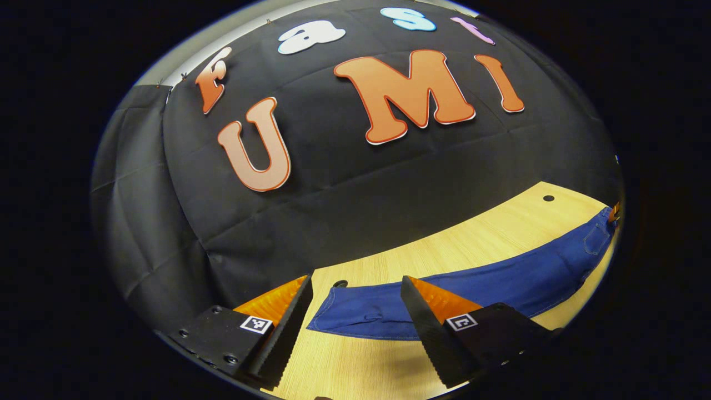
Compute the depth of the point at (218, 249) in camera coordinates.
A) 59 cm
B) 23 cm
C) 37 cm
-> A)
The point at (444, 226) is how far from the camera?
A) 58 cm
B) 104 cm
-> A)
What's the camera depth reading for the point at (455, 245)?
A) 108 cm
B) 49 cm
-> B)
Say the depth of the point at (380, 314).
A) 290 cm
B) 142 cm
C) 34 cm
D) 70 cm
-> C)
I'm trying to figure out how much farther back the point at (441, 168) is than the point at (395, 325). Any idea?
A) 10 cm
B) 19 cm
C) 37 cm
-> B)
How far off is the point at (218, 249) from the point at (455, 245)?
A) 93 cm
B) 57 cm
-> A)
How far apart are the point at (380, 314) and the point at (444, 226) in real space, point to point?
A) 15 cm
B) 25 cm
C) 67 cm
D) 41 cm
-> D)
